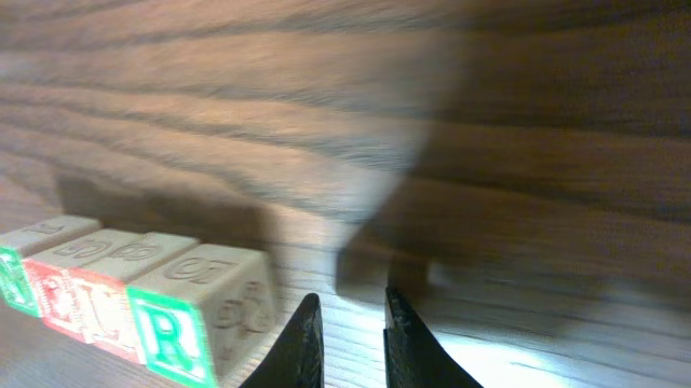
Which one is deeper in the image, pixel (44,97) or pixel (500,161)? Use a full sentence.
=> When pixel (500,161) and pixel (44,97) are compared by camera distance, the farther is pixel (44,97).
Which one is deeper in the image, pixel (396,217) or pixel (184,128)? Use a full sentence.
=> When pixel (184,128) and pixel (396,217) are compared by camera distance, the farther is pixel (184,128).
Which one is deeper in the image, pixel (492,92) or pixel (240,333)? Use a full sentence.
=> When pixel (240,333) and pixel (492,92) are compared by camera distance, the farther is pixel (240,333).
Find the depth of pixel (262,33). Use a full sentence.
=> Pixel (262,33) is at a depth of 9 centimetres.
